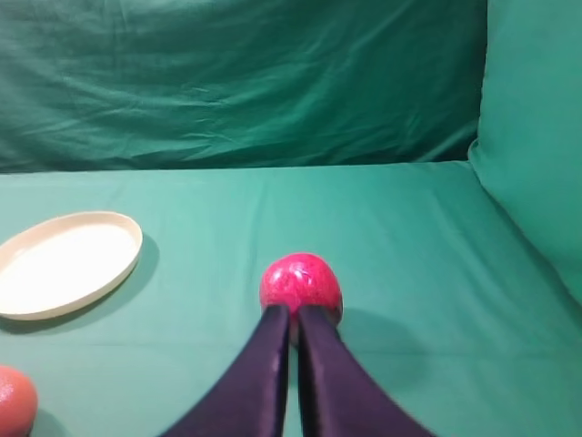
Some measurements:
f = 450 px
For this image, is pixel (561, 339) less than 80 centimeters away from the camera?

yes

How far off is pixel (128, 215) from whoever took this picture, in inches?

The depth is 24.9 inches.

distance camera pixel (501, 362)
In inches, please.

Its depth is about 15.3 inches.

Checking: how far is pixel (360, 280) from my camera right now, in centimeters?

Maybe 48.5 centimeters.

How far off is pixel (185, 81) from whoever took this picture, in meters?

The depth is 0.683 meters.

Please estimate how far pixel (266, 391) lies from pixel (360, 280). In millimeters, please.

Around 417 millimeters, point to point.

